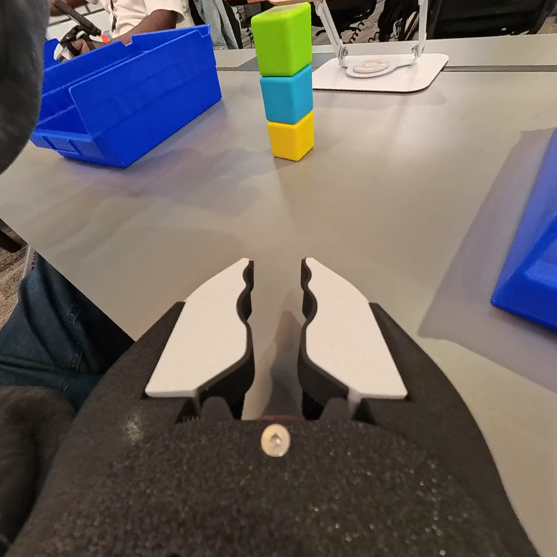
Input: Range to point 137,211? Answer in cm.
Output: I'd say 28.7cm.
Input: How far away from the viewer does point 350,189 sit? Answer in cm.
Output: 24.8cm.
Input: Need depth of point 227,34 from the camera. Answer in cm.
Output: Roughly 111.3cm.
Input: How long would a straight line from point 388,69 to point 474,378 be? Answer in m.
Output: About 0.505m.
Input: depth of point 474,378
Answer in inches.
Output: Looks like 5.2in.
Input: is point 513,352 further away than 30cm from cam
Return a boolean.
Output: false
